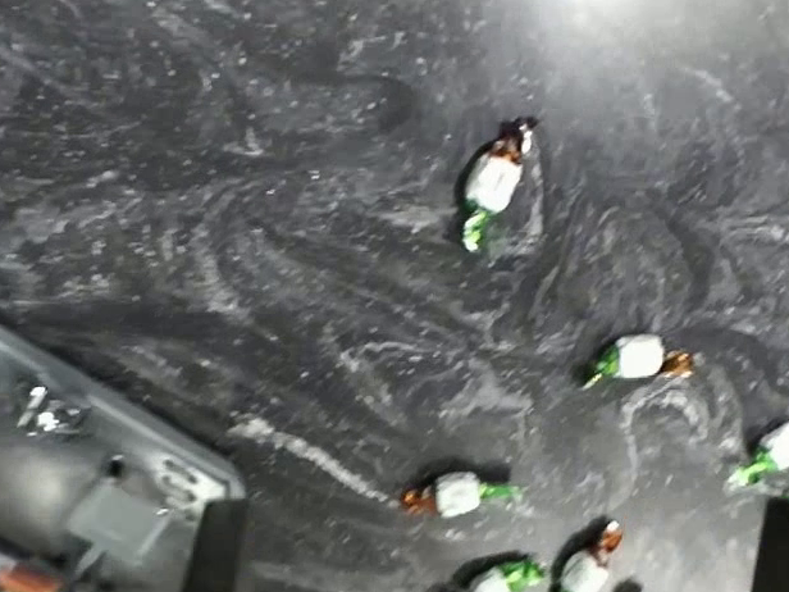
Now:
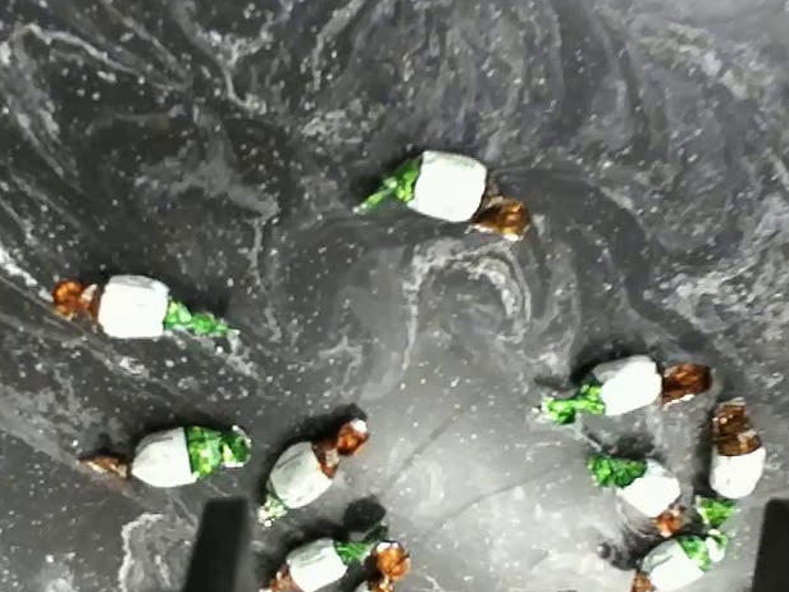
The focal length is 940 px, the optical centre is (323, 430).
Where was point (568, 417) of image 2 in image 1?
[753, 478]
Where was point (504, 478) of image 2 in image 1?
[720, 535]
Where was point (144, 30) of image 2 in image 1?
[434, 325]
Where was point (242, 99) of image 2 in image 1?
[498, 345]
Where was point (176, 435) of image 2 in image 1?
[494, 572]
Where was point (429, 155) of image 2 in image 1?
[621, 341]
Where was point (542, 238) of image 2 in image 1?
[702, 367]
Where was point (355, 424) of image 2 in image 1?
[610, 528]
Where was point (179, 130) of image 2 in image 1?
[463, 375]
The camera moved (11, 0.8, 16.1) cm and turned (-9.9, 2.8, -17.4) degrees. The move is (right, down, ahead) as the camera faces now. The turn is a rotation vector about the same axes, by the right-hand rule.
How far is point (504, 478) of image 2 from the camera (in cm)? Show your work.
In image 1: (720, 535)
Lens distortion: small
Without the rotation = (720, 535) rotated by (9.9, -2.8, 17.4) degrees = (639, 478)
Parallax in x = 639 - 504 = 135 px
Pixels from centre = 639 - 323 = 316 px
Depth = (focal length · move right - pixels from centre · move ahead) / parallax = (940 · 11 - 316 · 16.1) / 135 = (10340 - 5087.6) / 135 = 5252.4 / 135 = 38.9 cm
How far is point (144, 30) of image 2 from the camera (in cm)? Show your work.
In image 1: (434, 325)
Lens distortion: small
Without the rotation = (434, 325) rotated by (9.9, -2.8, 17.4) degrees = (443, 192)
Parallax in x = 443 - 144 = 299 px
Pixels from centre = 443 - 323 = 120 px
Depth = (focal length · move right - pixels from centre · move ahead) / parallax = (940 · 11 - 120 · 16.1) / 299 = (10340 - 1932) / 299 = 8408 / 299 = 28.1 cm
